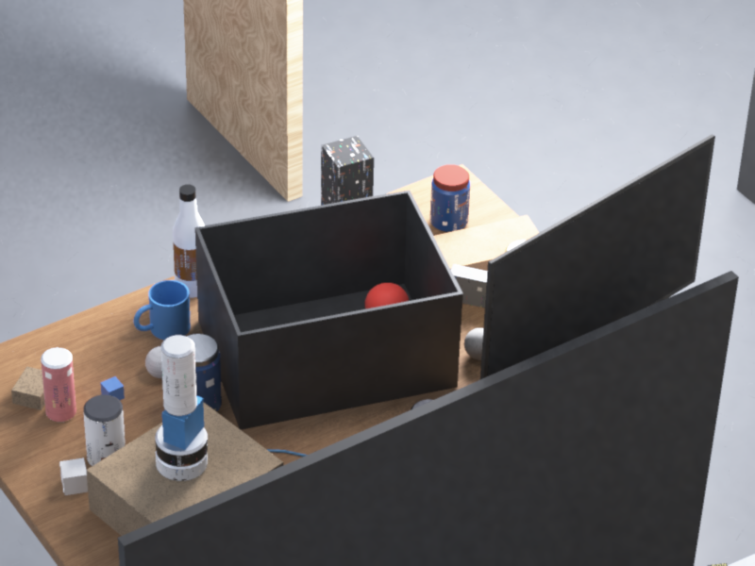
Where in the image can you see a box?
(183,426)

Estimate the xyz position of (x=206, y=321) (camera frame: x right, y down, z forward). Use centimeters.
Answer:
(-30.8, 6.9, 431.8)

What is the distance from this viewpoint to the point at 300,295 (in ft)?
14.529

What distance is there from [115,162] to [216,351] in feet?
6.026

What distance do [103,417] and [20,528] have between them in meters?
0.999

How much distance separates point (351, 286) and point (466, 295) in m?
0.214

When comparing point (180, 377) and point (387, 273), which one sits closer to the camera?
point (180, 377)

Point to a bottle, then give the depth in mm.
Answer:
(186, 239), 4359 mm

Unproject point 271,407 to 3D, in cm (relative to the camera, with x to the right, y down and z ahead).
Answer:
(-18.4, 21.5, 417.1)

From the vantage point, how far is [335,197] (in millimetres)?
4464

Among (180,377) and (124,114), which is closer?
(180,377)

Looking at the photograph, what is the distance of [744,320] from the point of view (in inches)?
216.11

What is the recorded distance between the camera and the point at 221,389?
420.8 centimetres

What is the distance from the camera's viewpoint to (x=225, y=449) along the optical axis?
4011 millimetres

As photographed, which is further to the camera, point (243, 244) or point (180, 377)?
point (243, 244)

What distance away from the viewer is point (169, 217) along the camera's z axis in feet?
18.796

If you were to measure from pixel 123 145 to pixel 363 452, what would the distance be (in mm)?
2312

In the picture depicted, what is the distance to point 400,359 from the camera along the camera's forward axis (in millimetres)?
4192

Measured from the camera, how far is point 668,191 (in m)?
4.138
